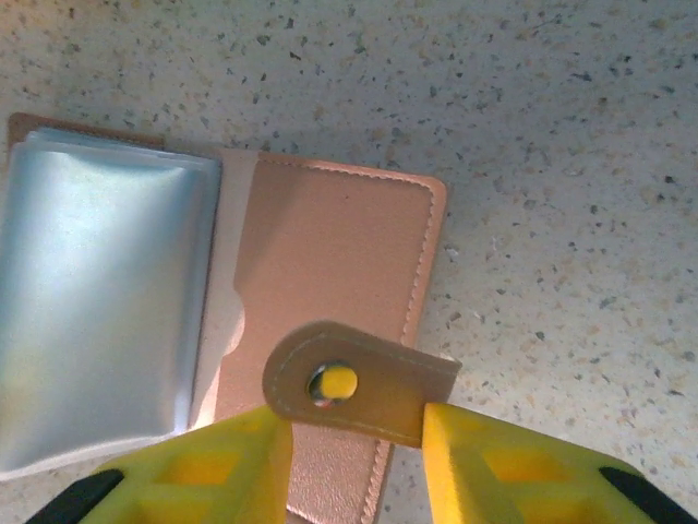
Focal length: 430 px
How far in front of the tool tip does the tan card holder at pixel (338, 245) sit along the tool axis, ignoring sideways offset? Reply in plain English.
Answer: The forward offset of the tan card holder at pixel (338, 245) from the gripper's fingertips along the tool axis is 2.3 in.
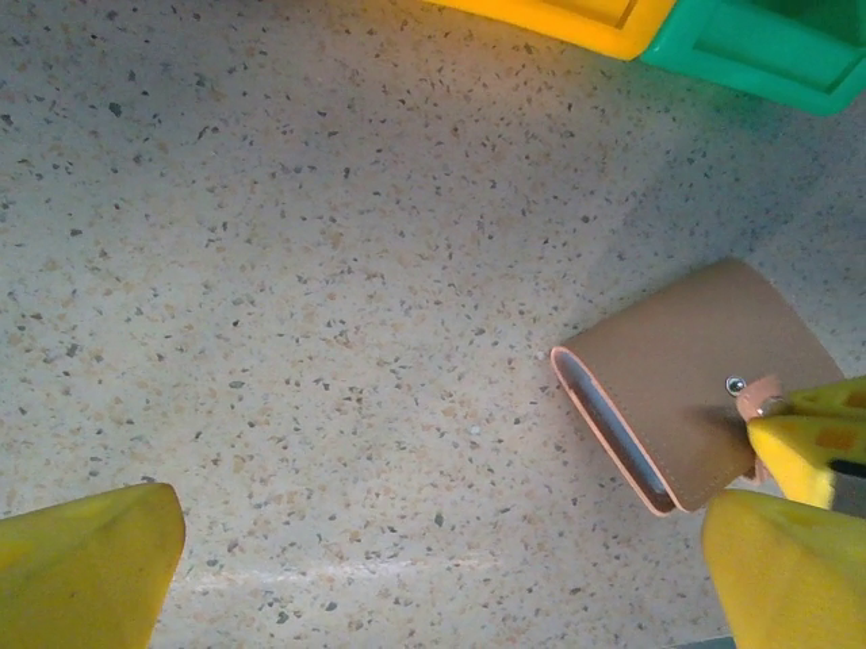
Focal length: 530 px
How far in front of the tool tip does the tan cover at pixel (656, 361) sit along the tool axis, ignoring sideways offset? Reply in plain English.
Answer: The forward offset of the tan cover at pixel (656, 361) from the gripper's fingertips along the tool axis is 4.4 in.
